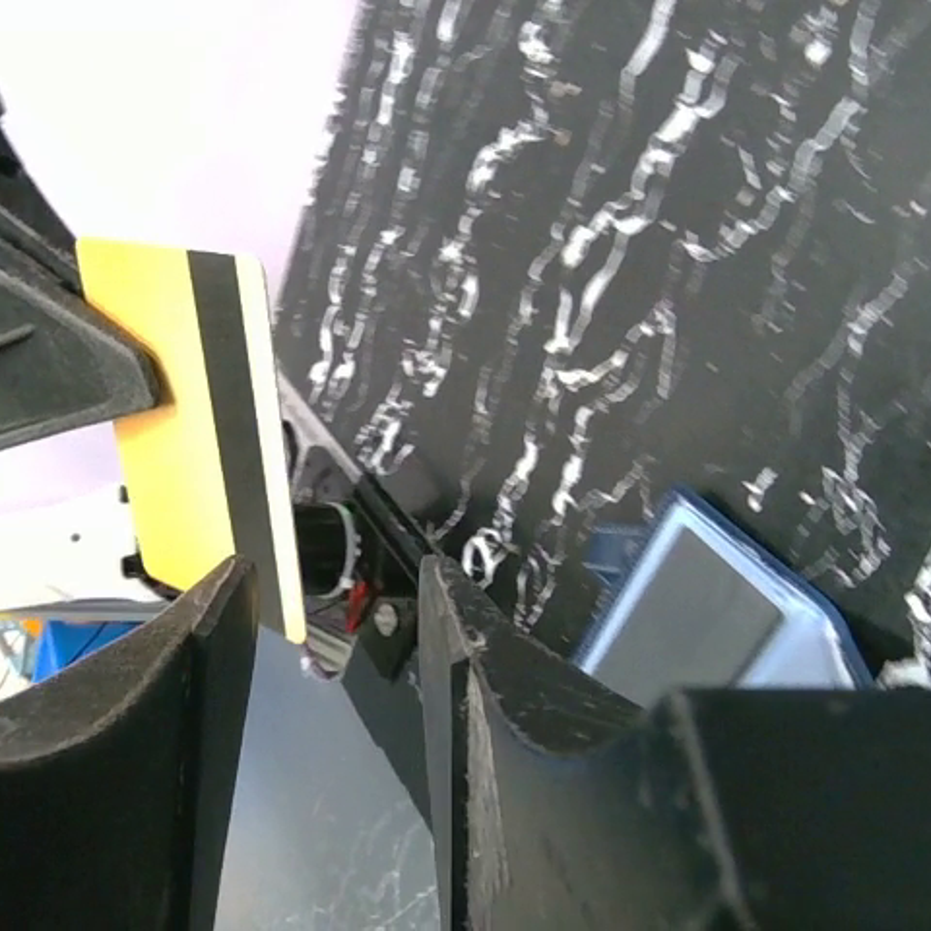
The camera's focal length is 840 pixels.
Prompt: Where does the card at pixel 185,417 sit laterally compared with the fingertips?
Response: left by 1.2 in

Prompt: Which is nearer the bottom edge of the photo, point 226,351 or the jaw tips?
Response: the jaw tips

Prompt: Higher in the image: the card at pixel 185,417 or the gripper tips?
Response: the card at pixel 185,417

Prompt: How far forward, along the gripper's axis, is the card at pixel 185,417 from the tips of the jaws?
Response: 1.5 in

